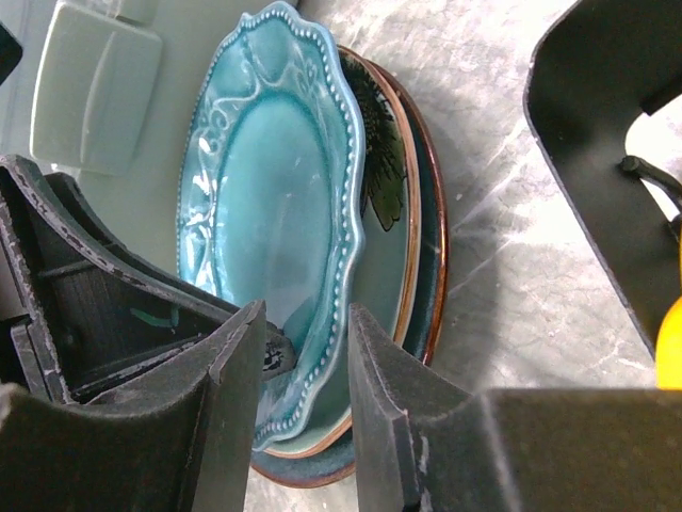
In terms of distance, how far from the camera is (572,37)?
95 millimetres

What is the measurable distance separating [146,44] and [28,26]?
2.39 inches

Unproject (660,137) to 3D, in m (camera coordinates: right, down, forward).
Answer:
(0.094, -0.035, 0.139)

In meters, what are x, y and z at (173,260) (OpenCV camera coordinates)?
(-0.134, 0.004, 0.362)

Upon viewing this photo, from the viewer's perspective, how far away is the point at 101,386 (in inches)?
5.71

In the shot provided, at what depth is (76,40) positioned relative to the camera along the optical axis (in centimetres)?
23.1

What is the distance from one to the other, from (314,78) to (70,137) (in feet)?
0.549

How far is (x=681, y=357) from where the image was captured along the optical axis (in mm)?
64

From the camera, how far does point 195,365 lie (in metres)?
0.089

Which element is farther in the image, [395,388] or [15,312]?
[15,312]

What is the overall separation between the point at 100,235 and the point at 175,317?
0.052m

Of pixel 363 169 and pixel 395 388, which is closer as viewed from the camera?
pixel 395 388

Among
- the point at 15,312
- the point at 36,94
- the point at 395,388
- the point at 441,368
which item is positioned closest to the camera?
the point at 395,388

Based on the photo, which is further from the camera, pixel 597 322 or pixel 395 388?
pixel 597 322

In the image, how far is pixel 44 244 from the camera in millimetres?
144

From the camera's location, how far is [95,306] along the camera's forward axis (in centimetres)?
15.1

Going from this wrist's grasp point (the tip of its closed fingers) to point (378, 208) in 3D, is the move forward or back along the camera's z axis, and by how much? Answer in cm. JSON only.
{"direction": "forward", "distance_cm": 2.1}

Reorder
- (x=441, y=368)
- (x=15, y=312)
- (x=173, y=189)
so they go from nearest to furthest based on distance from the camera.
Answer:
(x=15, y=312)
(x=441, y=368)
(x=173, y=189)

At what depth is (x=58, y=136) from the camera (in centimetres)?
25.3

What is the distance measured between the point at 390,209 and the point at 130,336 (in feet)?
0.330

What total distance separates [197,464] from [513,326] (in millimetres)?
129

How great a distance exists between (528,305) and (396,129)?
3.04 inches

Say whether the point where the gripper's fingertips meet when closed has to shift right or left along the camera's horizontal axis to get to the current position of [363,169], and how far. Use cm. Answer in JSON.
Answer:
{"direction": "right", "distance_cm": 2.0}

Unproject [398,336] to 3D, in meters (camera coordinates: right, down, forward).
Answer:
(0.019, 0.027, 0.157)

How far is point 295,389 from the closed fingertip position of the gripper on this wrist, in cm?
4.0

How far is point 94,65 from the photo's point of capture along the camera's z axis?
0.790 ft

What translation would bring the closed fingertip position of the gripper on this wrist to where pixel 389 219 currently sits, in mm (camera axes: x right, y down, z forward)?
(30, -31, 17)
